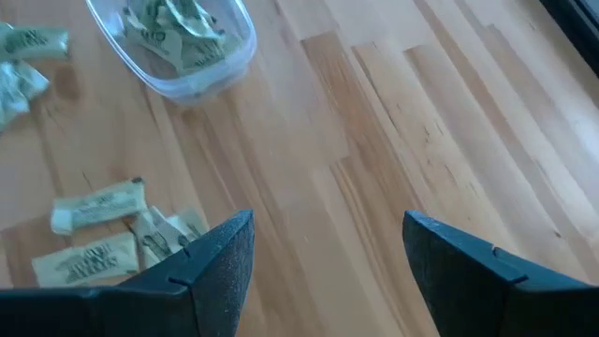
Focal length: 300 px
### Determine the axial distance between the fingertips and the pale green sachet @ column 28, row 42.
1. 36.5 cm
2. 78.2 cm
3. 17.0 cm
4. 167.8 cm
3

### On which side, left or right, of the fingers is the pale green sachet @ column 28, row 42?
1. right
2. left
2

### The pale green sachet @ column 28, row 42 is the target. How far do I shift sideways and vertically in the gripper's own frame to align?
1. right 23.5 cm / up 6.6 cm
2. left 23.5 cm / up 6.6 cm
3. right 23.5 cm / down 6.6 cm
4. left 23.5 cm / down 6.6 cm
2

